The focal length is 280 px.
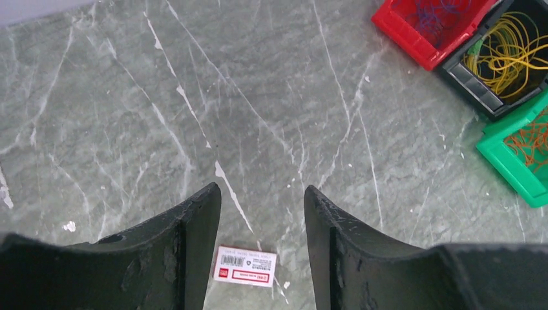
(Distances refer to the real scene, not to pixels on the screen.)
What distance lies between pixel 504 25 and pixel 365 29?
23.0 cm

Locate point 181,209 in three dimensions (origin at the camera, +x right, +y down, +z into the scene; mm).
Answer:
(-34, 20, 103)

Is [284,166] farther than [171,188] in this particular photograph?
Yes

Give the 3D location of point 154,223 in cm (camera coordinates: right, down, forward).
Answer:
(-3.9, 2.2, 9.0)

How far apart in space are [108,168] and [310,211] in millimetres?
300

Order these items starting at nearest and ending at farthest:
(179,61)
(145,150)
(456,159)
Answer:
(145,150), (179,61), (456,159)

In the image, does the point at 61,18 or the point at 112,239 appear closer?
the point at 112,239

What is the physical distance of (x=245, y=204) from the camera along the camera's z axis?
1.162ft

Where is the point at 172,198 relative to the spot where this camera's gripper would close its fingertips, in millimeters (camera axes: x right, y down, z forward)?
(-117, 34, 191)

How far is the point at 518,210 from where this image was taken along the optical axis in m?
0.423

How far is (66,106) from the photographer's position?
342mm

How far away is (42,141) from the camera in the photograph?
1.078 feet

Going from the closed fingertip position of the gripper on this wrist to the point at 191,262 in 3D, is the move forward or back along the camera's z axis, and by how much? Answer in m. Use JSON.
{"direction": "back", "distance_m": 0.052}

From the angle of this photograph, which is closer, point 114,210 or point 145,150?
point 114,210

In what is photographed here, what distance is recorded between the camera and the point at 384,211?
15.13 inches

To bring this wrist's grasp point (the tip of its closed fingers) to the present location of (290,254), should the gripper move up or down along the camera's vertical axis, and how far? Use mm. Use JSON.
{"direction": "down", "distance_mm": 105}

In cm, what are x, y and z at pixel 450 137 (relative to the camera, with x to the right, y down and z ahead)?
(27.5, -3.0, 43.0)

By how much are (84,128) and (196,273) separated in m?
0.322

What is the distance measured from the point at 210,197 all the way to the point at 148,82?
0.984 feet

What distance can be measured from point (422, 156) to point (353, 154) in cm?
11.1

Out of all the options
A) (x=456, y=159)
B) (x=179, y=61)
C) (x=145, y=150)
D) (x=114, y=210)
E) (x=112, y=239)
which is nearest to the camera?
(x=112, y=239)

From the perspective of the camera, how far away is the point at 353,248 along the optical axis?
6.8 centimetres

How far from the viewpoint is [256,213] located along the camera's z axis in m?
0.354

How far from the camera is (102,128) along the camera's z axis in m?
0.344

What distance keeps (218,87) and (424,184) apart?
327 mm

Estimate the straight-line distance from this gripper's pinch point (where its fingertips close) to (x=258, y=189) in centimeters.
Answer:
21.4

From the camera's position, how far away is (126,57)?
0.369m
